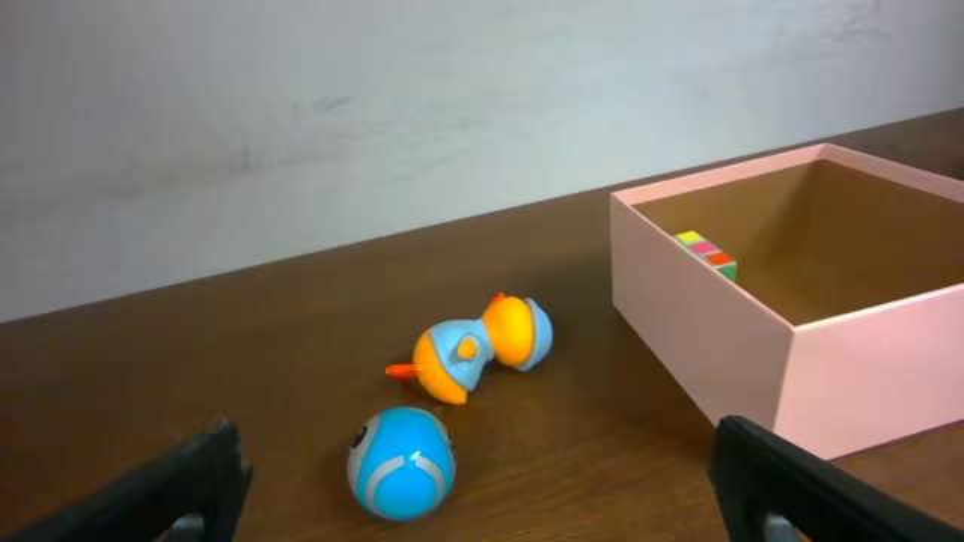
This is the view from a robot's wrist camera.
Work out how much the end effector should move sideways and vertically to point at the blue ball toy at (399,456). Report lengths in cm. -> left 4.2 centimeters; down 12.2 centimeters
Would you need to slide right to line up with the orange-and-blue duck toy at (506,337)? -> yes
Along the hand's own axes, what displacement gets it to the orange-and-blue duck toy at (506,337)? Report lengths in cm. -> right 1.7 centimeters; down 12.2 centimeters; forward 22.0 centimeters
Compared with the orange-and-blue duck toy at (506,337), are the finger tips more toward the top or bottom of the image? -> bottom
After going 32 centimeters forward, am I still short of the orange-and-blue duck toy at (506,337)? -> no
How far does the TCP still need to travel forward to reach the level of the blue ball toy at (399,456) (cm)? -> 11.1 centimeters
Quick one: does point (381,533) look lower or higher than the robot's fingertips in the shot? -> lower
